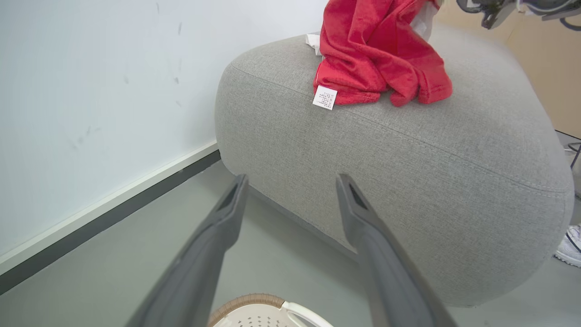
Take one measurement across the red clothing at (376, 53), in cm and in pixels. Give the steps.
Actual span ~ 14.7 cm
Endpoints: (322, 53), (436, 53)
Apparent span = 436 - 322 = 114 px
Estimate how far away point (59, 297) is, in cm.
35.5
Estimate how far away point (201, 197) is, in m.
0.55
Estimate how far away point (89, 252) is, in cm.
41.7
